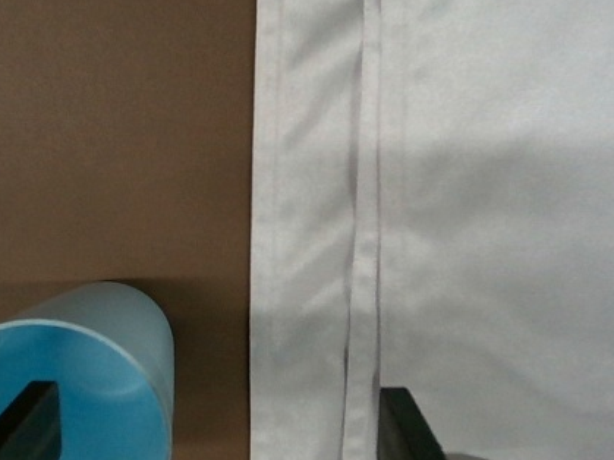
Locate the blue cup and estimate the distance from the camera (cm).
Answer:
(107, 428), 23.2 cm

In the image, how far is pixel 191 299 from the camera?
245 millimetres

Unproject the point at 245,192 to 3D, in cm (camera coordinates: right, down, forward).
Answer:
(-2.6, -1.6, 24.0)

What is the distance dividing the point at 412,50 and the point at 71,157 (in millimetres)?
149

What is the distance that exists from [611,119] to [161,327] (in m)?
0.208

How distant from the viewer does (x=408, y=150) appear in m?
0.242

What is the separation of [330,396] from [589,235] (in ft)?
0.436

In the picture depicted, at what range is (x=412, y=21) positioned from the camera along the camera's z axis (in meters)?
0.233

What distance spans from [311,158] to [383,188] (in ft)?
0.107

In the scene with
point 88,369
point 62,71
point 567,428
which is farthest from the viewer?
point 567,428

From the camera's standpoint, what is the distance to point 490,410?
26.5 cm

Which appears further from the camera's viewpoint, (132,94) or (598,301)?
(598,301)

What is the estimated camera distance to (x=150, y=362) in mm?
180

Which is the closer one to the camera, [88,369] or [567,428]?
[88,369]

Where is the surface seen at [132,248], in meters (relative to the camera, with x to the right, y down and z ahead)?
(-0.075, 0.008, 0.239)

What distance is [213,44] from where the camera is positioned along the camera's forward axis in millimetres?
228

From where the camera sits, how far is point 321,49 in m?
0.232

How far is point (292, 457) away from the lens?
10.22 inches
